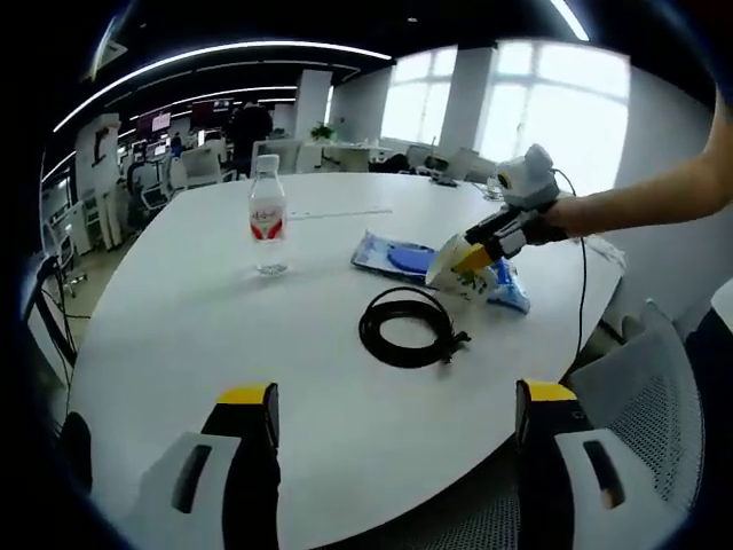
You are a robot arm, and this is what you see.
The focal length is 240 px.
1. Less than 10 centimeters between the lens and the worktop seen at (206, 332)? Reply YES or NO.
NO
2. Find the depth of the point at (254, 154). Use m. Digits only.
1.487
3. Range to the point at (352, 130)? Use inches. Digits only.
191.9
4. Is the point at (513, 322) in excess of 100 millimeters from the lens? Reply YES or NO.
YES
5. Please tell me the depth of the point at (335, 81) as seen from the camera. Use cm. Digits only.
459.6
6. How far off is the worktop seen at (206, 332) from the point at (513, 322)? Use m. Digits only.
0.423
